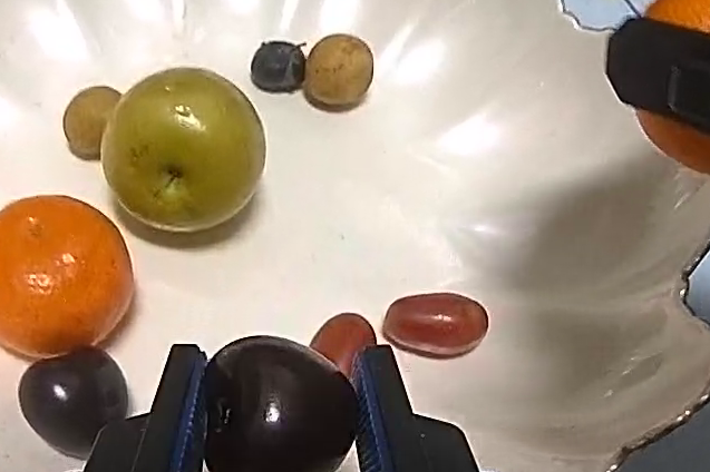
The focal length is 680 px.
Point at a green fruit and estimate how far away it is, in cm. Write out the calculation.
Location: (185, 139)
Endpoints: (183, 68), (183, 232)
Size in pixels = 232 - 68 = 164 px
True size ≈ 4.6 cm
Distance from the camera = focal length * true size / size in pixels = 680 * 4.6 / 164 = 19.1 cm
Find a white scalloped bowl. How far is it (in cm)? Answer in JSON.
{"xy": [488, 169], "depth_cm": 23.7}
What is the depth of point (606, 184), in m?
0.205
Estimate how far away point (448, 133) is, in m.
0.249
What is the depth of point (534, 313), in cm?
19.7
